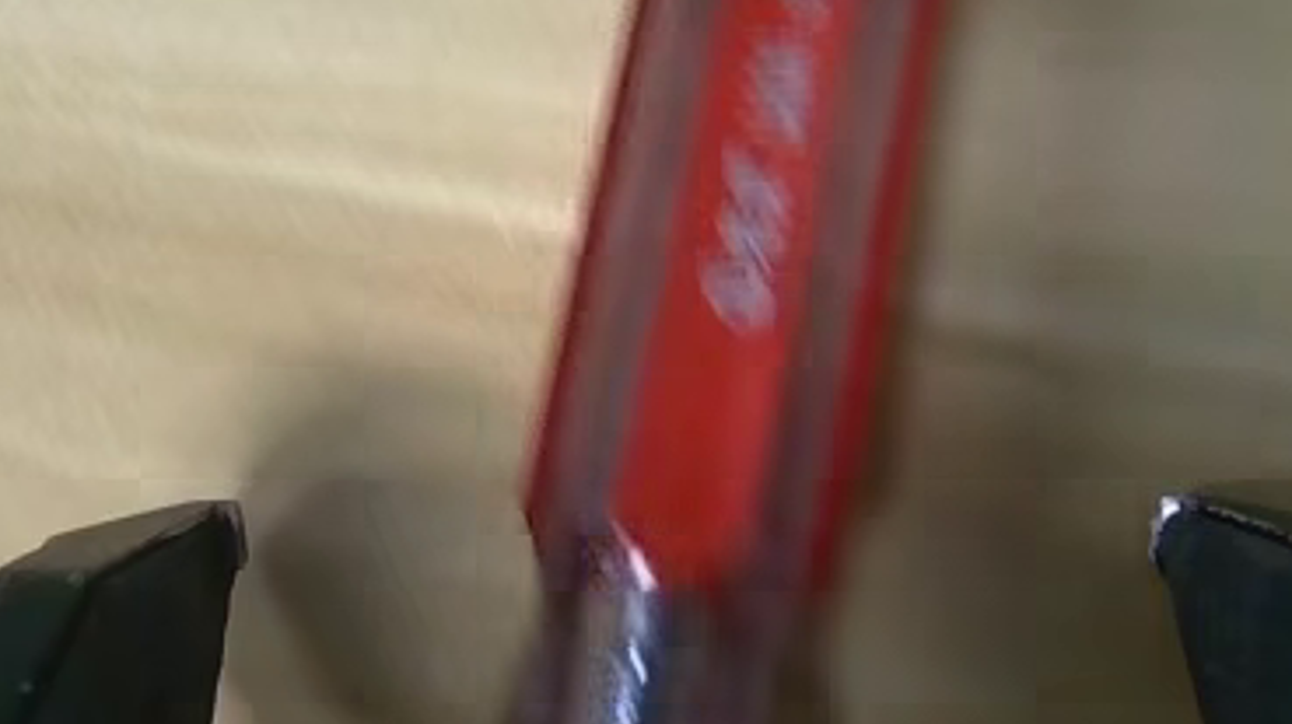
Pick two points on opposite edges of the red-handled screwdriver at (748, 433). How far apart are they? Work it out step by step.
Physical size ≈ 2.3 cm
Opposite edges: (548, 394), (860, 456)
Size in the image = √((860 - 548)² + (456 - 394)²) = 318 px
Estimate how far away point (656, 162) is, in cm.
9.5
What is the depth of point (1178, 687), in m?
0.100
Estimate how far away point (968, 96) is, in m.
0.110
